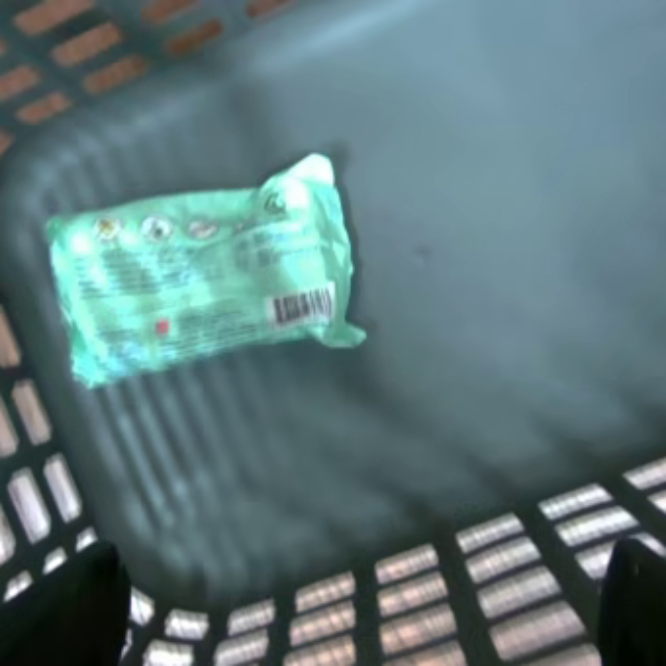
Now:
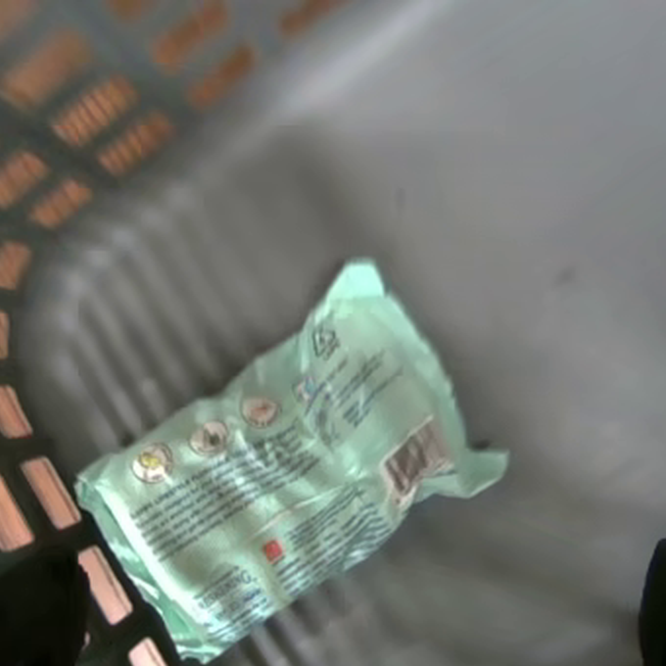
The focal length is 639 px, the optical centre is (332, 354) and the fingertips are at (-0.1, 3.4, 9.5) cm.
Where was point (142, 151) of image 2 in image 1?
[116, 82]
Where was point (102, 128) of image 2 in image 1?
[91, 59]
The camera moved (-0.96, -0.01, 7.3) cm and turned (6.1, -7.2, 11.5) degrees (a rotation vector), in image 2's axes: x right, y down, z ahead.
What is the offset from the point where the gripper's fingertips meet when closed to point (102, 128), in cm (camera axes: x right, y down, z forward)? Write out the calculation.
Same point in image 1: (91, 59)
Lens distortion: small
Corrected for the turn = (91, 59) rotated by (-6.1, 7.2, -11.5) degrees = (143, 189)
Parallax in y = 189 − 128 = 61 px
Pixels from centre = 189 − 354 = -165 px
Depth = (focal length × move down − pixels from centre × move ahead) / parallax = (639 × (-0.01) − (-165) × 7.3) / 61 = (-6.39 − (-1204.5)) / 61 = 1198.11 / 61 = 19.6 cm
Right of the camera = (x − centre x) × depth / focal length = (102 − 332) × 19.6 / 639 = -7.1 cm
Down from the camera = (y − centre y) × depth / focal length = (128 − 354) × 19.6 / 639 = -6.9 cm
From the fingertips = (right, down, depth) − fingertips = (-7.1, -6.9, 19.6) − (-0.1, 3.4, 9.5) = (-7.0, -10.3, 10.1) cm
Between the fingers? no
